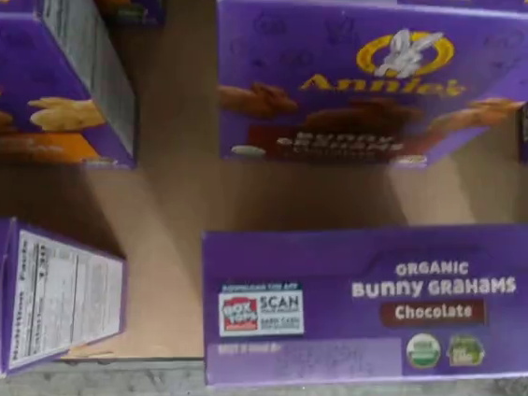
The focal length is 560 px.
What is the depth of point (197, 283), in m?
0.36
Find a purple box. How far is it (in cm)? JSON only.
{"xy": [23, 294], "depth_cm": 17.5}
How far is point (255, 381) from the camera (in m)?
0.16
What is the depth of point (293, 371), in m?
0.16
